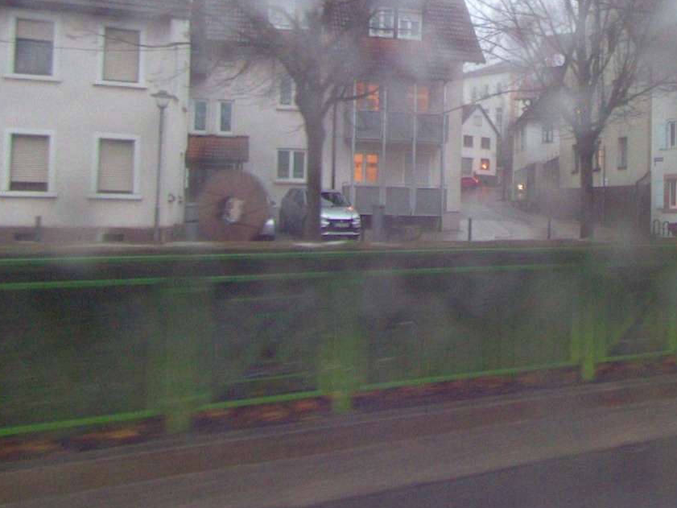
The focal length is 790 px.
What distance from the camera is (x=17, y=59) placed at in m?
21.5

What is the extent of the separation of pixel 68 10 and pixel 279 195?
958 cm

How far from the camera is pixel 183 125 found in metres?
28.4

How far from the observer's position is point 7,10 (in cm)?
2121

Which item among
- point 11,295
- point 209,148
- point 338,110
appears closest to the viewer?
point 11,295

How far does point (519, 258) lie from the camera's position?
5694 millimetres

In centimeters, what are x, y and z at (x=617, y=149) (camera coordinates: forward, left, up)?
(3654, -1337, 476)

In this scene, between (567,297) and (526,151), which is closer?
(567,297)

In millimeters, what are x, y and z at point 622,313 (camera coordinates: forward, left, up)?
(6099, -2237, -455)

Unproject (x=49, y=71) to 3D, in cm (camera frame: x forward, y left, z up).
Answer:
(2154, 751, 464)

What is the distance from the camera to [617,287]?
19.9 ft

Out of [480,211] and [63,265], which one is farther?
[480,211]

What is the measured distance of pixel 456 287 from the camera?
5.44m

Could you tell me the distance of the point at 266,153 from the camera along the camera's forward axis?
3037cm

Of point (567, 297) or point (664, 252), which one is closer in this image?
point (567, 297)

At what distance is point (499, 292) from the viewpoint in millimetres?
5626

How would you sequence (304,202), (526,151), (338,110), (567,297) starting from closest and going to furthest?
1. (567,297)
2. (304,202)
3. (338,110)
4. (526,151)

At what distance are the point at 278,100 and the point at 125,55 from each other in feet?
29.0

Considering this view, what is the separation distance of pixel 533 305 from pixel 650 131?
1088 inches

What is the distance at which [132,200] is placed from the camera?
22.4 m

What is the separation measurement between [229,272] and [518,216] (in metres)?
2.36

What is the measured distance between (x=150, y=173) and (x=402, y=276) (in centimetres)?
1828

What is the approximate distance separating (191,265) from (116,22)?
1917 centimetres
